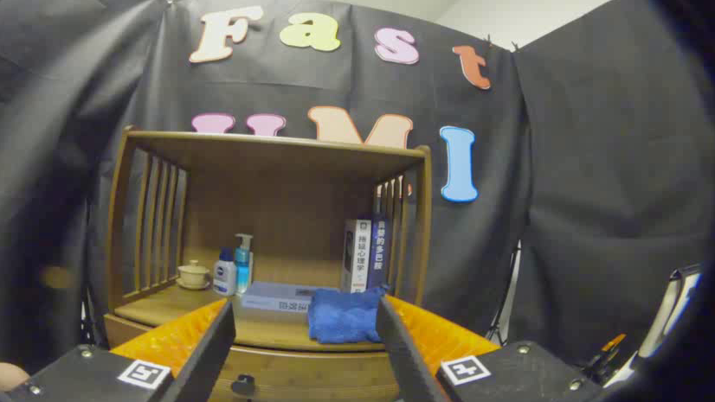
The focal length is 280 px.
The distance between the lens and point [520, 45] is 1390 mm.
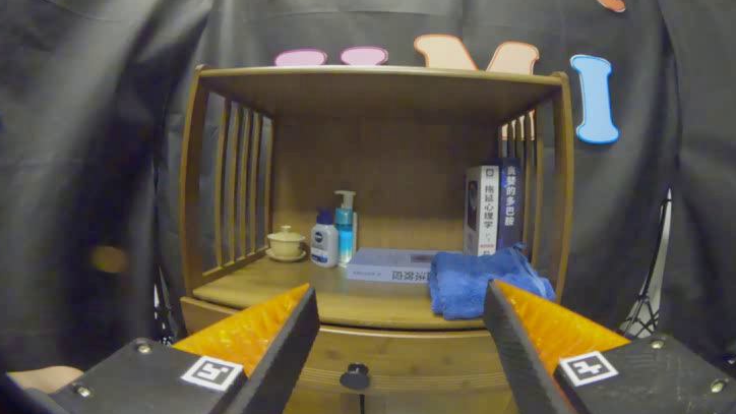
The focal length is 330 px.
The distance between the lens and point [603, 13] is 990 mm.
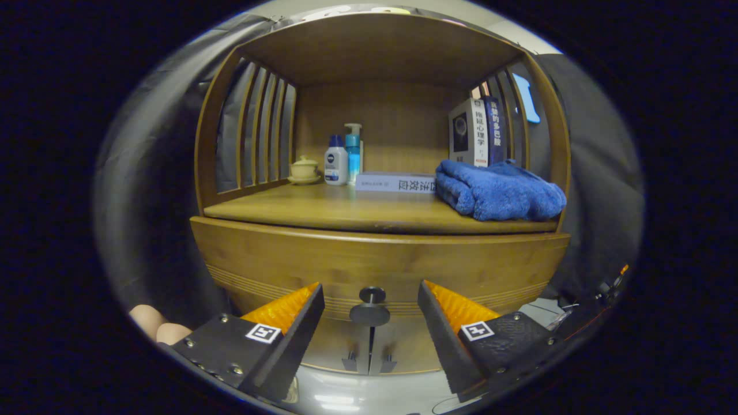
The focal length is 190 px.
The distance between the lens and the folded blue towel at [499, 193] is 171 mm.
